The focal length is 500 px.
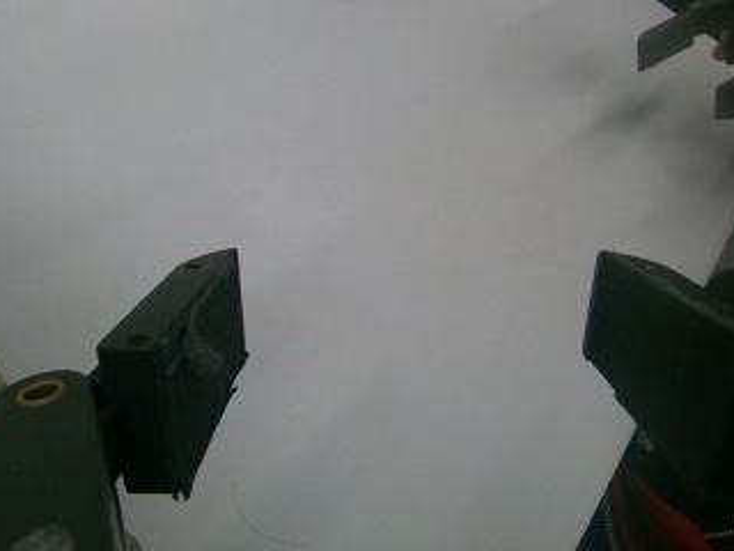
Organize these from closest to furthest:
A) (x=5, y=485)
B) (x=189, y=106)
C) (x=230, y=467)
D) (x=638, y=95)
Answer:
(x=5, y=485) → (x=230, y=467) → (x=189, y=106) → (x=638, y=95)

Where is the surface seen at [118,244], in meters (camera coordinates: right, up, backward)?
(-0.109, 0.014, -0.217)

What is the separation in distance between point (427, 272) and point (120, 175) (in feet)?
0.51

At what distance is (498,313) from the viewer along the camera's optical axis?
257 mm

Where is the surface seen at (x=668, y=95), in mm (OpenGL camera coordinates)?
(251, 150, -412)

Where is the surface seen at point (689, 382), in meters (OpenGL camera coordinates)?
(0.049, -0.016, -0.076)

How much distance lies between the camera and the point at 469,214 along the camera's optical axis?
0.940ft

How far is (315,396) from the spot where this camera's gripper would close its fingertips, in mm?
113

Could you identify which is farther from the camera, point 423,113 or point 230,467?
point 423,113

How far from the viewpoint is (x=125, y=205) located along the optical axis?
0.23 m

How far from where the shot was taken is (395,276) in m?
0.25

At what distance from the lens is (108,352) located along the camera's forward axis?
68mm

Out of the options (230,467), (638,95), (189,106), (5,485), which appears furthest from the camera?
(638,95)

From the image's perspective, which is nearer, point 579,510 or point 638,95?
point 579,510

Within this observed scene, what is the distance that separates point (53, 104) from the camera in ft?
0.80

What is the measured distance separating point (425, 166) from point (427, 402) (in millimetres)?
142

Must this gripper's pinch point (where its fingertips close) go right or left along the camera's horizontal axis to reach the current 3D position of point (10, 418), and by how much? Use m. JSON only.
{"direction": "left", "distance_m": 0.055}

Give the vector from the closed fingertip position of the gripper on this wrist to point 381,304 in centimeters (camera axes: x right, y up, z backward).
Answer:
(-0.2, -1.2, -12.8)

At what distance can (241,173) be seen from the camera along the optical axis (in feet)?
0.84

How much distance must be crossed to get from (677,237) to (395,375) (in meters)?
0.23

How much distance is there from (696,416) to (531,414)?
167 mm

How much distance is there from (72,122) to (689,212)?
384 mm

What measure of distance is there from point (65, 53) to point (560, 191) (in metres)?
0.30

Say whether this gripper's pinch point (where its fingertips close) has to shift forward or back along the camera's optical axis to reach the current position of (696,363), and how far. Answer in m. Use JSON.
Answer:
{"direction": "back", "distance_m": 0.037}

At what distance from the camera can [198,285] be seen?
86mm

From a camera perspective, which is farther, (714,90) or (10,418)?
(714,90)

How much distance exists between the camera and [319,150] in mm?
278
